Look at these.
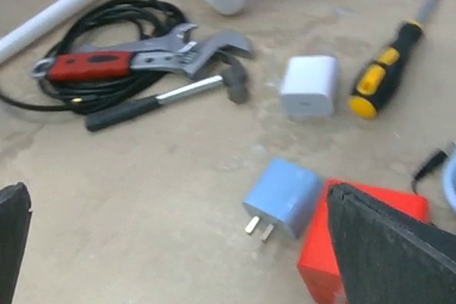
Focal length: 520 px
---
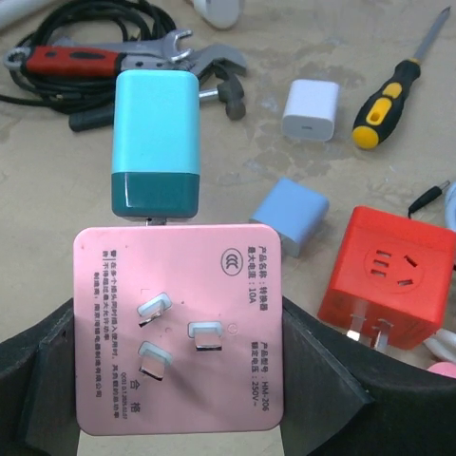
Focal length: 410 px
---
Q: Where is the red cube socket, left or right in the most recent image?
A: right
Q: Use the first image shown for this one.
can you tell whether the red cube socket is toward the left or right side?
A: right
